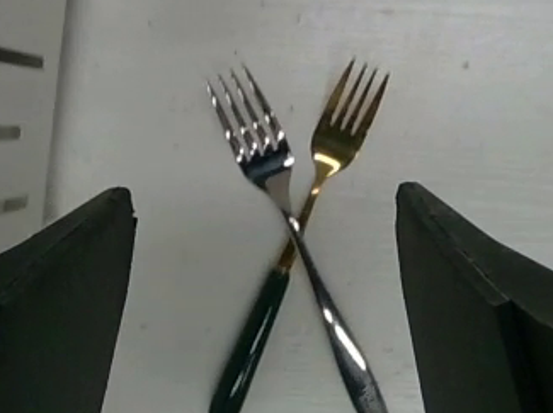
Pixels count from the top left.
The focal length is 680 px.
Operator: If a sideways scanning beam hits the silver fork at pixel column 256, row 138 after the gold fork at pixel column 346, row 118, is it travelling toward the right or left?
(A) left
(B) right
Robot: (A)
Operator: In a copy of this image mirrored top-to-bottom, is the silver fork at pixel column 256, row 138 to the left or right of the gold fork at pixel column 346, row 118?
(A) left
(B) right
Robot: (A)
